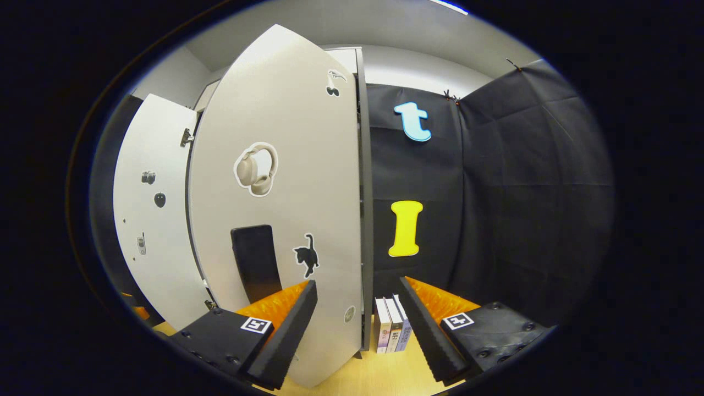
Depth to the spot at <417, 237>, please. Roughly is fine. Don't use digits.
Seventy-nine centimetres
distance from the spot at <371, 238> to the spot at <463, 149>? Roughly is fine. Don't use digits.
Ninety-two centimetres
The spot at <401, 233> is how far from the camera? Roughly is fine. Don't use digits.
Seventy-seven centimetres
